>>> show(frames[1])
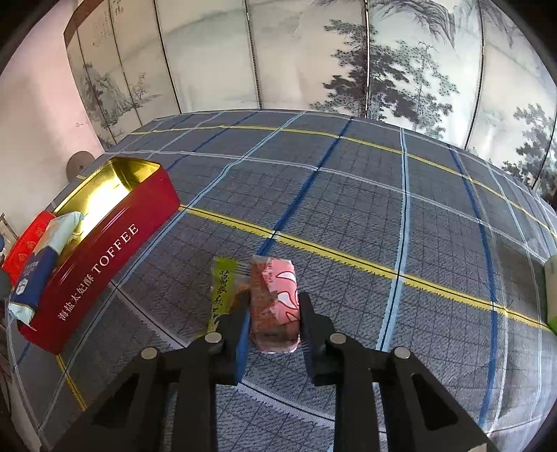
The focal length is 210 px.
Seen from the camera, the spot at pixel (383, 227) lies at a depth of 168 mm.
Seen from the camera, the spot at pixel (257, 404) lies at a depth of 94 mm.
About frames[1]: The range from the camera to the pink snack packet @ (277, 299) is 105 mm.
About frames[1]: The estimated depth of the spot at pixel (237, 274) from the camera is 137 mm.
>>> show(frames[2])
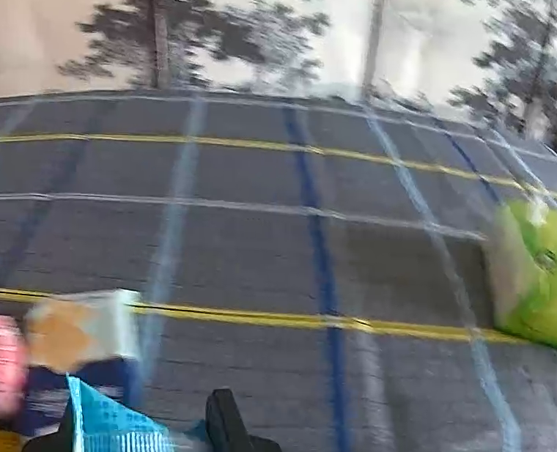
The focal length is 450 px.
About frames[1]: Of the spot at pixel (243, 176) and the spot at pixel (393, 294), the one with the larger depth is the spot at pixel (243, 176).
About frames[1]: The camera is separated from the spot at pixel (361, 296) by 133 mm.
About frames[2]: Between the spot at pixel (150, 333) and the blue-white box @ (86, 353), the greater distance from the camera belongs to the spot at pixel (150, 333).
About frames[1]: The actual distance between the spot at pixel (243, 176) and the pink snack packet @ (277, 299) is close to 172 mm.
